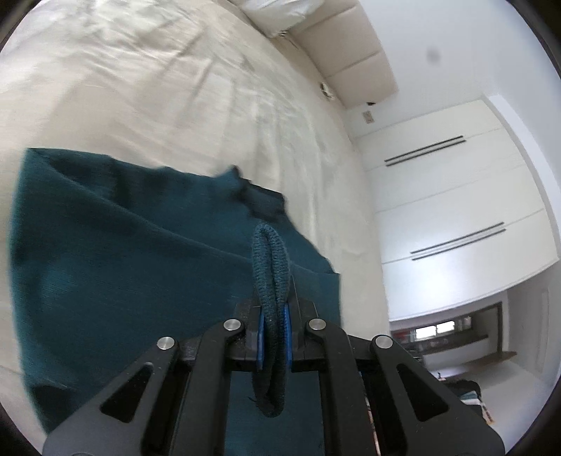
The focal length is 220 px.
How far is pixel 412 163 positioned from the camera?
71.91 inches

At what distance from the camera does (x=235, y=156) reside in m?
0.29

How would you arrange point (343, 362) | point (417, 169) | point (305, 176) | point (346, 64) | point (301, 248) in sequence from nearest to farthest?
point (343, 362), point (301, 248), point (305, 176), point (346, 64), point (417, 169)

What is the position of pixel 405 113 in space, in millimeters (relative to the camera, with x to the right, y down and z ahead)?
(1485, -1277, 1865)

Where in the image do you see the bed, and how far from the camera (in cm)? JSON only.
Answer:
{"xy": [140, 88], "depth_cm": 16.6}

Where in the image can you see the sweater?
(123, 267)

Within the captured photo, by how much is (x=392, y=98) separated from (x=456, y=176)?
1.02 m

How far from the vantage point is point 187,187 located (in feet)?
0.67

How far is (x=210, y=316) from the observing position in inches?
6.94

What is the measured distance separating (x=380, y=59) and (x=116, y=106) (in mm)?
1959

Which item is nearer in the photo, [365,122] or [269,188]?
[269,188]

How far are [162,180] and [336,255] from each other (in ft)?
1.36

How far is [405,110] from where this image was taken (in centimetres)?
182.2

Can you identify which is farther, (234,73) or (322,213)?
(322,213)

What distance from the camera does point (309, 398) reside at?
0.803 ft

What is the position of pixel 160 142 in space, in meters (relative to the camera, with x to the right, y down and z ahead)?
(-0.117, -0.087, 0.191)

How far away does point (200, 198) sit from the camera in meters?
0.21

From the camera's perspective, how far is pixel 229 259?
21.6 centimetres

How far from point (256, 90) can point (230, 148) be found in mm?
211
